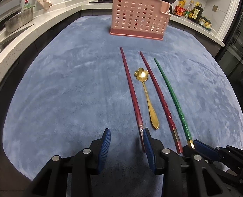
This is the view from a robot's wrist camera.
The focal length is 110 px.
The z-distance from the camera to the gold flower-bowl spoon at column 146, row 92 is 188 mm.
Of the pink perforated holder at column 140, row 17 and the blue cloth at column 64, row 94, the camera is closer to the blue cloth.
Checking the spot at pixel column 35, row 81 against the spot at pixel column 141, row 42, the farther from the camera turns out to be the spot at pixel column 141, row 42.
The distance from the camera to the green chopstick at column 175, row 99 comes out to 183 mm.
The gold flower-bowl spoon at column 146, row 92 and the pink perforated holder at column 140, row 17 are 239 mm apart.
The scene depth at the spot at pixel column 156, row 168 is 61 mm.
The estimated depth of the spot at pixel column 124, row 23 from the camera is 268 mm.
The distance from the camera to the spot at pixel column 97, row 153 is 78 mm.
